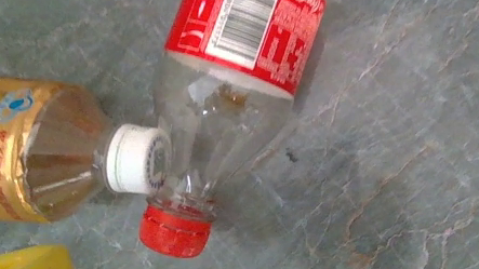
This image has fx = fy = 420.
Loading items starting from the right side of the image, is the bottle at (251, 11) loaded after or before the white cap at (138, 149)? before
If the bottle at (251, 11) rolls and bumps the white cap at (138, 149), does the white cap at (138, 149) get pushed right or left as the camera sees it? left
If this photo were rotated 180 degrees, which would then sit nearer the bottom edge, the bottle at (251, 11) or the white cap at (138, 149)? the bottle
